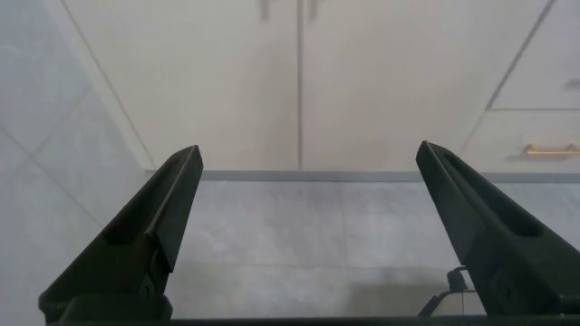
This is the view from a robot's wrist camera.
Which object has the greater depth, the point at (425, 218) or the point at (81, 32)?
The point at (425, 218)
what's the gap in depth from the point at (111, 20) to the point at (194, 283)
About 18.7 cm
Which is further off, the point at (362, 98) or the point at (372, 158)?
The point at (372, 158)
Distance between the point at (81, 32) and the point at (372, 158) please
About 67.1 cm
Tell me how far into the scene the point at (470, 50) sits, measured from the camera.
About 53.7 cm
